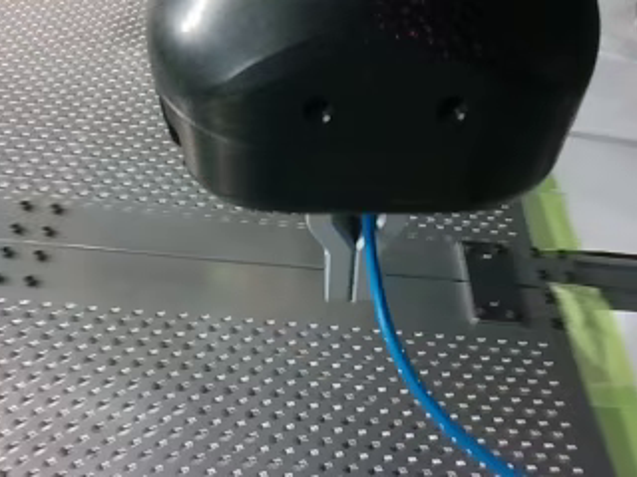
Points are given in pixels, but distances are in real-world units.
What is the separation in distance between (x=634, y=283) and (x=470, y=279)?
18.6cm

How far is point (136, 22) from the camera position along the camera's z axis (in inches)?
33.00

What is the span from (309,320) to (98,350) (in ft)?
0.616

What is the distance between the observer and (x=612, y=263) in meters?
0.668

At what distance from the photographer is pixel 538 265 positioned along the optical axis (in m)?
0.645

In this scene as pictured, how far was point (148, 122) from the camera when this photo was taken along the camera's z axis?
0.710m

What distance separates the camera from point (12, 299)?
0.534 meters

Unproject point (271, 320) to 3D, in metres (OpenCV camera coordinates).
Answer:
(-0.043, 0.077, 0.556)

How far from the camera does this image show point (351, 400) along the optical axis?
515 mm

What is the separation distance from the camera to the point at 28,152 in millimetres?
653

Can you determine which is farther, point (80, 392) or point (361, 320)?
point (361, 320)

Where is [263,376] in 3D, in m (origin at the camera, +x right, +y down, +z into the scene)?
(-0.047, 0.120, 0.518)

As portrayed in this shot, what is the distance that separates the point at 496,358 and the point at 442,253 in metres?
0.128

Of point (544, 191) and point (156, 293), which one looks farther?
point (544, 191)

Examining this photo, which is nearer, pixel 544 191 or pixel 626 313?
pixel 626 313

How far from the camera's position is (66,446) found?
1.502ft

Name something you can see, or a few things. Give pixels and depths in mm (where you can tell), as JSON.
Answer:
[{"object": "perforated table", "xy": [74, 378], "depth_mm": 494}, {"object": "blue cable", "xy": [389, 336]}]

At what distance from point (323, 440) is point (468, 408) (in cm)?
13.2
